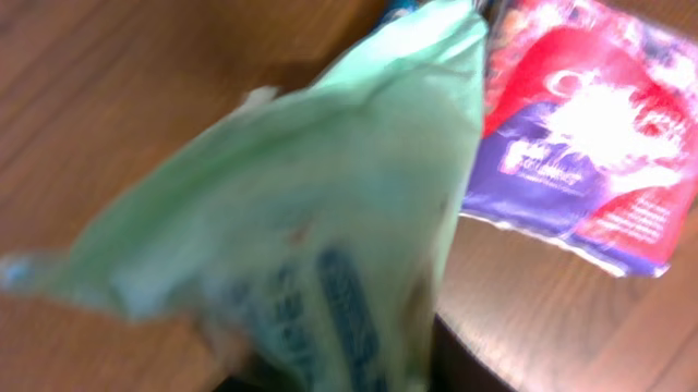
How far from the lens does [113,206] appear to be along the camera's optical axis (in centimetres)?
21.6

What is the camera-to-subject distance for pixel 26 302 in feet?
0.71

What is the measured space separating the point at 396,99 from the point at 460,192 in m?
0.06

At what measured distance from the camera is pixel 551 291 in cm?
24.6

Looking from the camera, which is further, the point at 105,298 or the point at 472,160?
the point at 105,298

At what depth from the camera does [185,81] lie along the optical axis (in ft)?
0.70

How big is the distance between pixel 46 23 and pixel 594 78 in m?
0.30

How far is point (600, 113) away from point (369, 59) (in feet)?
0.40

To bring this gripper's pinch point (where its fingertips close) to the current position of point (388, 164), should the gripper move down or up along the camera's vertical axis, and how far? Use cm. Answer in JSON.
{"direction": "up", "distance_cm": 4.9}

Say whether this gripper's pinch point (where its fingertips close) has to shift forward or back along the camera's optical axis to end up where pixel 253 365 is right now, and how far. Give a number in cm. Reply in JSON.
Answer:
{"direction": "back", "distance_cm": 3.5}

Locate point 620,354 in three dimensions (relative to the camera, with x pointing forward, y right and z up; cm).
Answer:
(25.4, 19.9, -11.6)

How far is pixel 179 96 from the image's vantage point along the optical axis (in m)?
0.21

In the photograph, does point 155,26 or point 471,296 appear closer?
point 155,26

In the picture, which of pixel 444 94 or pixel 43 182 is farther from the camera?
pixel 43 182

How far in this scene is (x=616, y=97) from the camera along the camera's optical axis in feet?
0.58

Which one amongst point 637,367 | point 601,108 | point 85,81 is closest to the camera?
point 601,108

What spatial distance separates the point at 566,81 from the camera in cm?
17.5

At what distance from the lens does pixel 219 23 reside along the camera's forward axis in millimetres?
214

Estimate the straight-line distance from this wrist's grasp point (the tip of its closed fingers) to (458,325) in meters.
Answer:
0.17

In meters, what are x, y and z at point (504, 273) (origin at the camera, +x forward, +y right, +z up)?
(0.242, 0.109, -0.054)

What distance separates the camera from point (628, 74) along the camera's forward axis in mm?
177

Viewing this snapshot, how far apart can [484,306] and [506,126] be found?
13.0cm

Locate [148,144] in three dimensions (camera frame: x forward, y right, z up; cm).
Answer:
(21.6, -12.1, 3.1)

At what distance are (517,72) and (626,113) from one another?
5.9 cm

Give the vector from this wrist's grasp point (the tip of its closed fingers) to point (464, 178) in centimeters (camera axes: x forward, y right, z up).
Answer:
(8.0, 5.9, 4.3)

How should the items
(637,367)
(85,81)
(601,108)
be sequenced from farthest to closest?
1. (637,367)
2. (85,81)
3. (601,108)

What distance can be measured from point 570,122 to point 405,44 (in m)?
0.09
